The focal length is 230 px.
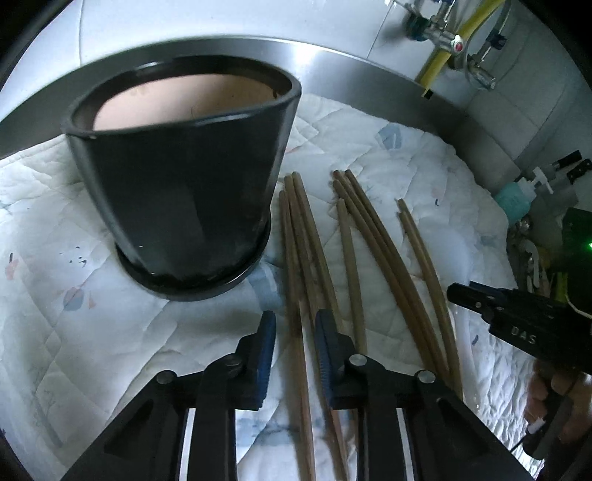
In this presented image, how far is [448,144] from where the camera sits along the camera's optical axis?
0.31 meters

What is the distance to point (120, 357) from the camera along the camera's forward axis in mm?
94

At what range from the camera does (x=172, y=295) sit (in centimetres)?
12.0

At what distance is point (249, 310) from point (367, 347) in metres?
0.08

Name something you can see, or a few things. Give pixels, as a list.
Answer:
- black pot [181, 178]

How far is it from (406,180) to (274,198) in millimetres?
164

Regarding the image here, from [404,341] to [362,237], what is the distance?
0.09 metres

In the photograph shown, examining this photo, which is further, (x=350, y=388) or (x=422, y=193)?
(x=422, y=193)

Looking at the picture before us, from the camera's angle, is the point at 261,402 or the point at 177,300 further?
the point at 177,300

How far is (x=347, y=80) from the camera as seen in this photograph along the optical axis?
0.20 meters

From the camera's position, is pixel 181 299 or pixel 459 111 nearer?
pixel 181 299

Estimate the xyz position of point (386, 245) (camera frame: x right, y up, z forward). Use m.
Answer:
(0.072, 0.008, 0.175)

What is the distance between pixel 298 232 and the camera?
0.16m

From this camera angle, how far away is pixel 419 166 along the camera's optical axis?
260mm

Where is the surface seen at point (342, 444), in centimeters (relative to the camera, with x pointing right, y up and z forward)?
(2.7, -11.0, 9.9)

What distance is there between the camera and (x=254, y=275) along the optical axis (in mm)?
142

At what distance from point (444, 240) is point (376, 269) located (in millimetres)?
108

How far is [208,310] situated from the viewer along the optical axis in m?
0.12
